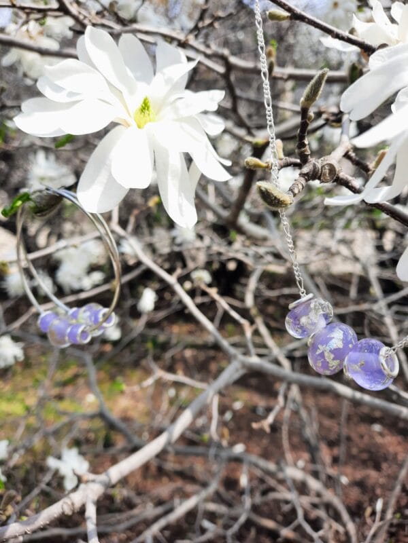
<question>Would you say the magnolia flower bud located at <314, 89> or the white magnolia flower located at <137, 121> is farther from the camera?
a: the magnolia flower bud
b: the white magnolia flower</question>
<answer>b</answer>
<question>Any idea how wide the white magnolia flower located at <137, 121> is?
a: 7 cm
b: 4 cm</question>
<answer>a</answer>
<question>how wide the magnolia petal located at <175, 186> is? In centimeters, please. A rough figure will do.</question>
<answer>1 cm</answer>
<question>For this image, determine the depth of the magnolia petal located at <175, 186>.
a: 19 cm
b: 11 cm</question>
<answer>a</answer>
